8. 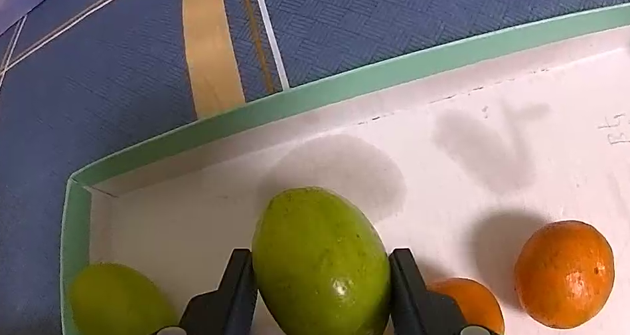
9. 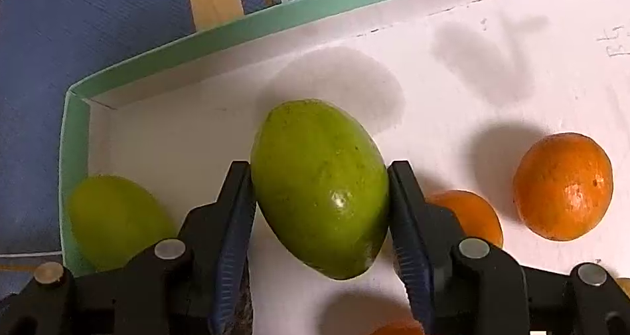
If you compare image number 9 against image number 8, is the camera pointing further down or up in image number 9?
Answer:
down
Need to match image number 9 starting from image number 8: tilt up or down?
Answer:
down
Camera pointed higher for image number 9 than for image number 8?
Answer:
no
